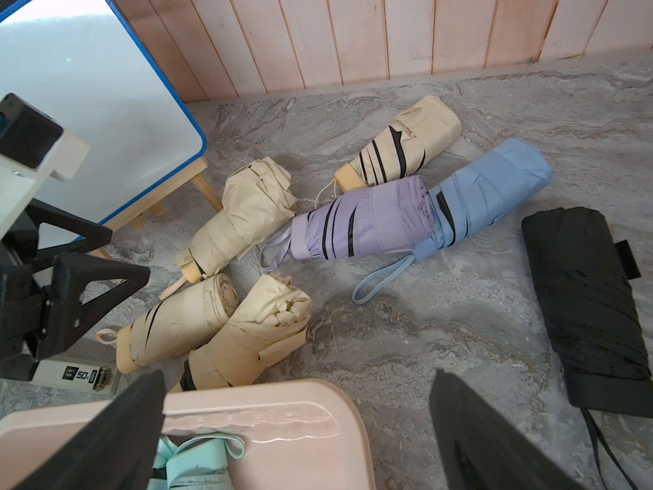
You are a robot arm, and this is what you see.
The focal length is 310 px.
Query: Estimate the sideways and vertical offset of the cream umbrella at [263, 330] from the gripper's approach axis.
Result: Move 3.8 cm to the left and 14.4 cm down.
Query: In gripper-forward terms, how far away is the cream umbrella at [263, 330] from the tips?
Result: 16.1 cm from the fingertips.
